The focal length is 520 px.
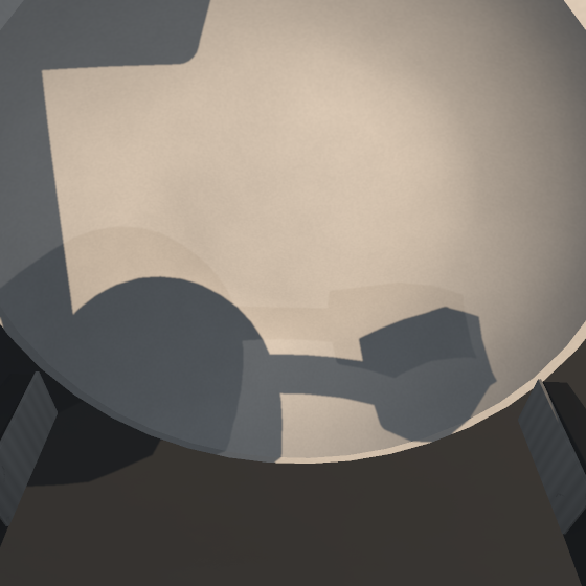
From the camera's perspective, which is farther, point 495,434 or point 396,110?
point 495,434

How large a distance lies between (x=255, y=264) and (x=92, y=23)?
0.072 m

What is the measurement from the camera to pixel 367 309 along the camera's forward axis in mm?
155

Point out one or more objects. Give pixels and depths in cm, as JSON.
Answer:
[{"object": "bowl", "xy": [294, 213], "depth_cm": 13.5}]

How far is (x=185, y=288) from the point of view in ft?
0.493

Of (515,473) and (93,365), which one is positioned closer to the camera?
(93,365)

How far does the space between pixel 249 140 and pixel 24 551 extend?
0.888 feet

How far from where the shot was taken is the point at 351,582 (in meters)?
0.294

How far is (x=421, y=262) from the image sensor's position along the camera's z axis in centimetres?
14.4

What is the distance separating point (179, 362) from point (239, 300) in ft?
0.084

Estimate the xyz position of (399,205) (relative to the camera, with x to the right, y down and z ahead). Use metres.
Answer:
(0.027, -0.023, 0.133)

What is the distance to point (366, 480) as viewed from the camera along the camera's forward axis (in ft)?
0.738

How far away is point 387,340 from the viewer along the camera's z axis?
0.508ft

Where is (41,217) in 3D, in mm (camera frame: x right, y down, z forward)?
(-58, -18, 120)

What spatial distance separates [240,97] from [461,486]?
0.190 meters

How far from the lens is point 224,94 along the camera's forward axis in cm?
11.6

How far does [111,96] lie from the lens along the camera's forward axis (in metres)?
0.109
